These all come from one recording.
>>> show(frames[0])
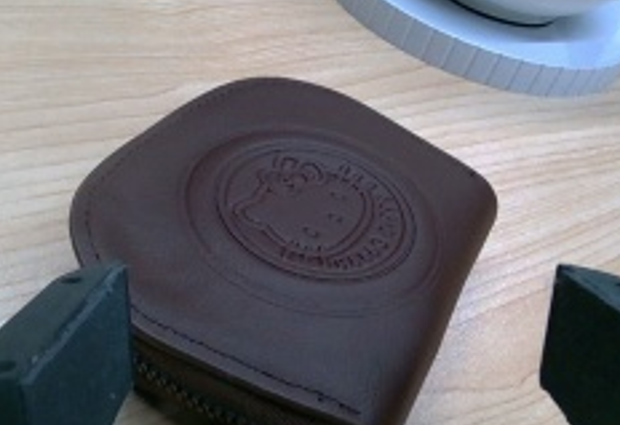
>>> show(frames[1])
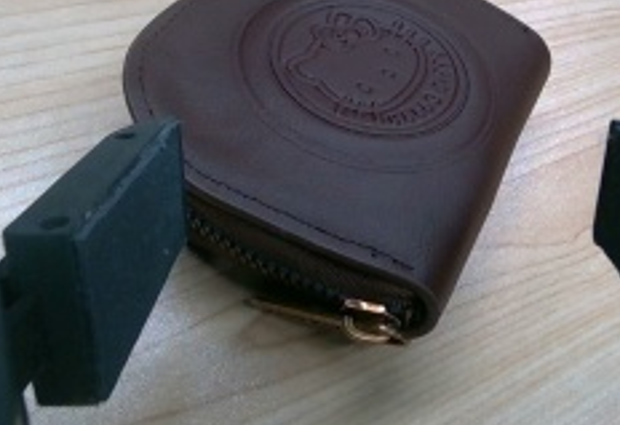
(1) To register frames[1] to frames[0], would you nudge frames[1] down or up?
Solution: down
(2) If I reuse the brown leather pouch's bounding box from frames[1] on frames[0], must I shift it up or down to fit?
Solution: down
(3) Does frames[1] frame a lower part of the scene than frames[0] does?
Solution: yes
